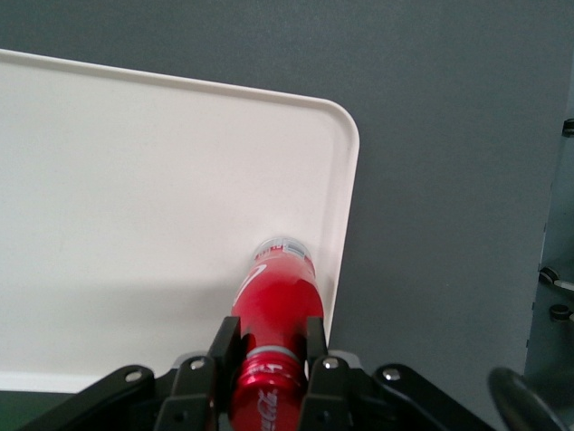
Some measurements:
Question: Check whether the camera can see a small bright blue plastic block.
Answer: No

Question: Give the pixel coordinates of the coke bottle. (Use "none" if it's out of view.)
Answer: (274, 292)

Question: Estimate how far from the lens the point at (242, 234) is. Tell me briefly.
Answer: The point at (242, 234) appears at a camera distance of 0.285 meters.

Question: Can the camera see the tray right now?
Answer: Yes

